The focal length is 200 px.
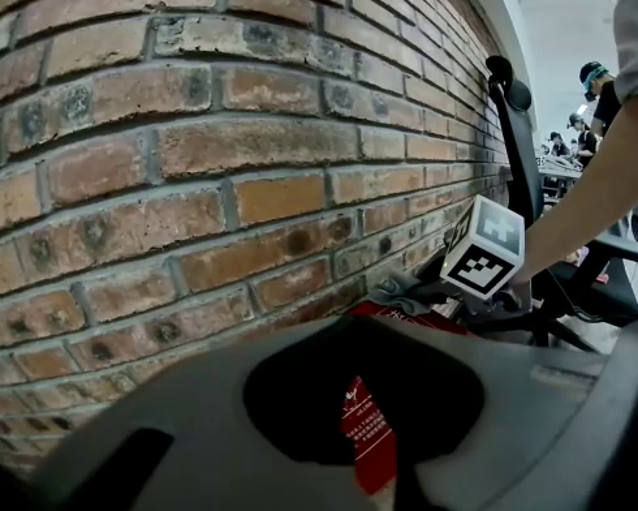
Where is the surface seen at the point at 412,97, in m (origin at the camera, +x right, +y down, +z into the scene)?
(0.165, -0.289, 0.262)

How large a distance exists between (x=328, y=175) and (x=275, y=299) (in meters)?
0.18

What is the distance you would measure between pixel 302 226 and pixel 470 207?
0.662 ft

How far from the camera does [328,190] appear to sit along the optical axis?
0.814 feet

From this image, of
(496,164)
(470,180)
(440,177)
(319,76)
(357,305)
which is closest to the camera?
(319,76)

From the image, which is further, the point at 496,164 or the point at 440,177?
the point at 496,164

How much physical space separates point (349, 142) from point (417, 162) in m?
0.18

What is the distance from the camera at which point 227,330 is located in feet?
0.79

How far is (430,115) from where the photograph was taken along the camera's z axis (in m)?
0.30

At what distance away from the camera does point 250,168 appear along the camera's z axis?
0.19 metres

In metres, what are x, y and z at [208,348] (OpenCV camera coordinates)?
(-0.141, 0.121, 0.235)

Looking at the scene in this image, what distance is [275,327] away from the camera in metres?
0.28

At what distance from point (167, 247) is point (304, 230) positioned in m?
0.15

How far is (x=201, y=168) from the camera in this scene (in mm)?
166

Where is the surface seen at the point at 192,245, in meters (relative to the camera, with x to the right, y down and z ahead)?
(-0.130, -0.006, 0.189)

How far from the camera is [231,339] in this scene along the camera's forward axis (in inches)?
9.75

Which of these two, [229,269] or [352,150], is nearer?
[229,269]

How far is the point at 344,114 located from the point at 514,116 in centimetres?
66.6

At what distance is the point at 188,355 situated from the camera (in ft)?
0.73

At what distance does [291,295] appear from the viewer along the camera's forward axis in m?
0.27

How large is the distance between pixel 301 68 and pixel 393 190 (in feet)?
0.78

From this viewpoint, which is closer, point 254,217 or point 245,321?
point 254,217

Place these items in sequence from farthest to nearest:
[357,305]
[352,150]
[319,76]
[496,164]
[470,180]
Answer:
[496,164]
[470,180]
[357,305]
[352,150]
[319,76]
